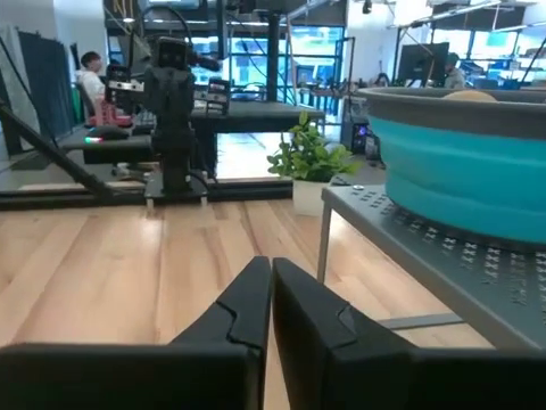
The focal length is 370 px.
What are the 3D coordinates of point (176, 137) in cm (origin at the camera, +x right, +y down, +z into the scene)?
(-18.3, -12.8, 68.8)

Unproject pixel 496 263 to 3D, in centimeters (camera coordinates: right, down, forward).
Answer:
(12.0, 3.2, 20.8)

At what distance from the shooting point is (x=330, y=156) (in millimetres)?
658

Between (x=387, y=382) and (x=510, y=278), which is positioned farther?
(x=510, y=278)

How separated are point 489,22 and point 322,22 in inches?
77.05

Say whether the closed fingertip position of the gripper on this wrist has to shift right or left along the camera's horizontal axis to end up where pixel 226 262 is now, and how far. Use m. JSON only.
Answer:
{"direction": "left", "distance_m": 0.067}

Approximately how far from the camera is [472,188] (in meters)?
0.204

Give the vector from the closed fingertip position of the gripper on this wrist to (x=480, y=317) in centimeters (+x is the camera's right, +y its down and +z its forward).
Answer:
(8.9, 2.9, 5.8)

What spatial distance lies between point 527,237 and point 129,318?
35.6cm

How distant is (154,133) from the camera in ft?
2.255

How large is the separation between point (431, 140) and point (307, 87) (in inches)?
178.27

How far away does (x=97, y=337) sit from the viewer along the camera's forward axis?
1.162ft

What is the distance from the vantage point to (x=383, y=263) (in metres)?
0.536

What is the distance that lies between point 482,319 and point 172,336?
28.8 cm

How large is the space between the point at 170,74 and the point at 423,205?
16.44 inches

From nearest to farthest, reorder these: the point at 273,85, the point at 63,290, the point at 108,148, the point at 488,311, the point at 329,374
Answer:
the point at 329,374, the point at 488,311, the point at 63,290, the point at 108,148, the point at 273,85

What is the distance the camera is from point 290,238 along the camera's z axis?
0.602m

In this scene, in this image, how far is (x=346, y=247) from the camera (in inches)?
22.80

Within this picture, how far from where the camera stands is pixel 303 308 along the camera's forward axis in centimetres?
7.3

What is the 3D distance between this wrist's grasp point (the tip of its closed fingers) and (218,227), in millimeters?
534

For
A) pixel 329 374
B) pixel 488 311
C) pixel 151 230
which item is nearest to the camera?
pixel 329 374

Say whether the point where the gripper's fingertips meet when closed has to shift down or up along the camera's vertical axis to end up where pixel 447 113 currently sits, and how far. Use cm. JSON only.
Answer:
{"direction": "up", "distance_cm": 6.4}

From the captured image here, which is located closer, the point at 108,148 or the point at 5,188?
the point at 5,188

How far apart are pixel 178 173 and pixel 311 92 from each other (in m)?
4.073

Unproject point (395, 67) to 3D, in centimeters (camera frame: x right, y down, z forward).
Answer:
(140.9, -159.4, 442.2)

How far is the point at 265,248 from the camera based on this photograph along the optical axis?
565mm
